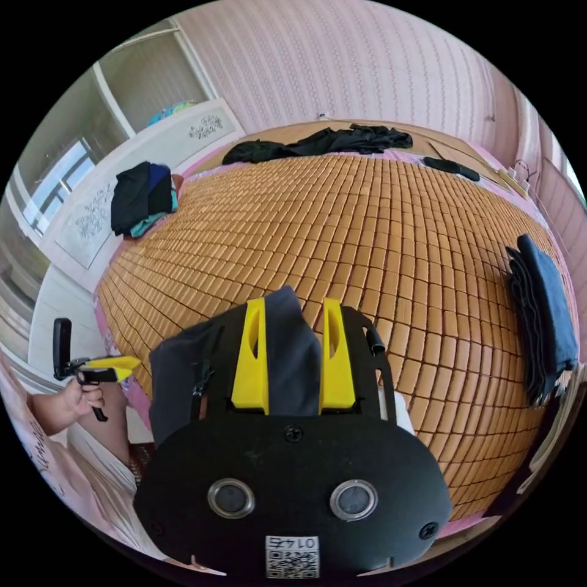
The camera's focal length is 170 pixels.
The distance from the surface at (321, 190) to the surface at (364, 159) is 9.7 inches.
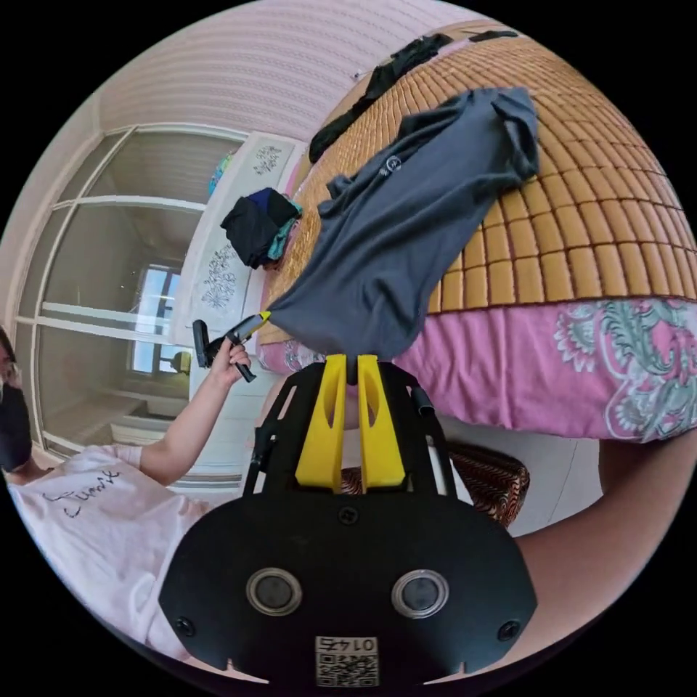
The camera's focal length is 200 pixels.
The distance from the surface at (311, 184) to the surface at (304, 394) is 36.7 inches.
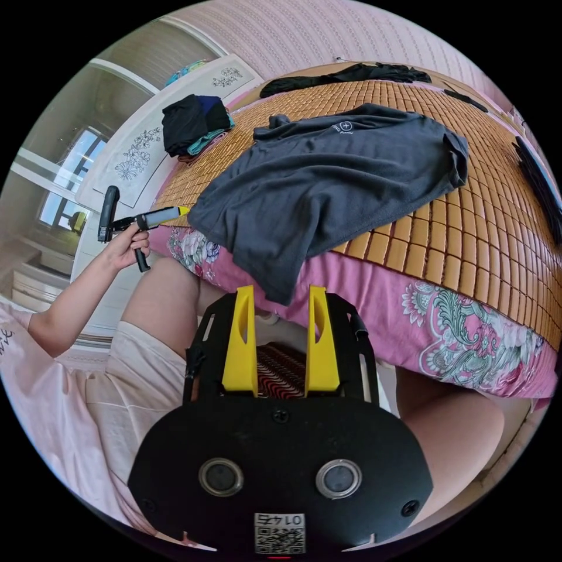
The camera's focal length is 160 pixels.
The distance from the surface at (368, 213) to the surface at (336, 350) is 6.7 inches.
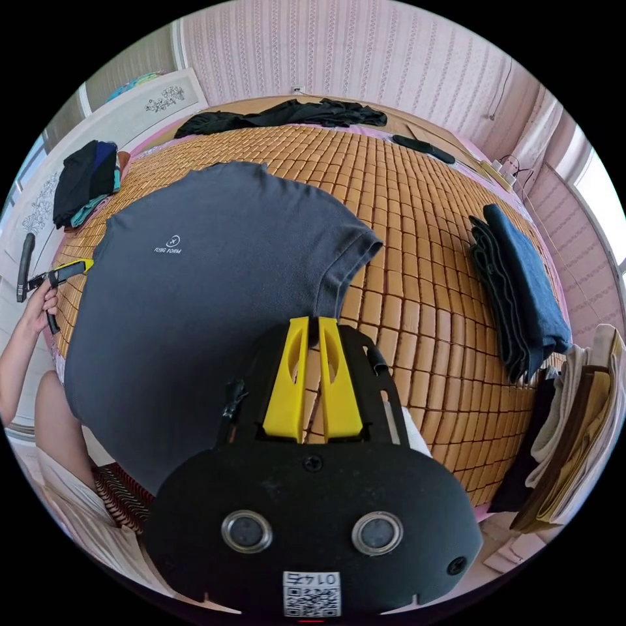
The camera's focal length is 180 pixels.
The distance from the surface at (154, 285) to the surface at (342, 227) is 10.2 inches.
